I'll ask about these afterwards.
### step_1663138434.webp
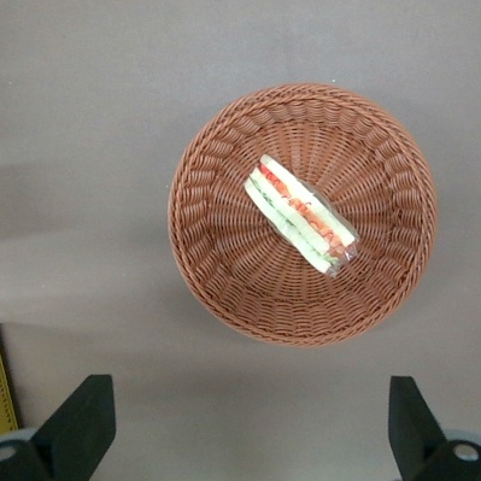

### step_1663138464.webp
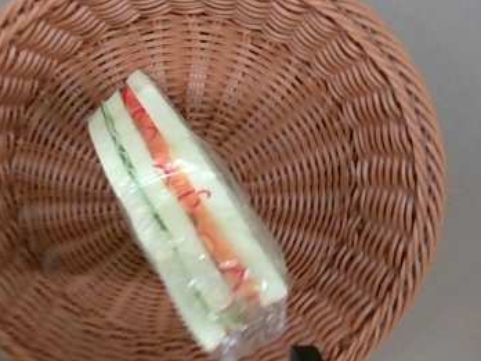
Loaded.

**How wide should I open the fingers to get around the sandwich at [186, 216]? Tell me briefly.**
Probably around 5.6 centimetres.

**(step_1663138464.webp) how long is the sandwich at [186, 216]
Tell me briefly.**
About 15.8 centimetres, I think.

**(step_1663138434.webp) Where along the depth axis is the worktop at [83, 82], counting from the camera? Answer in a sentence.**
I'd estimate 52.8 centimetres.

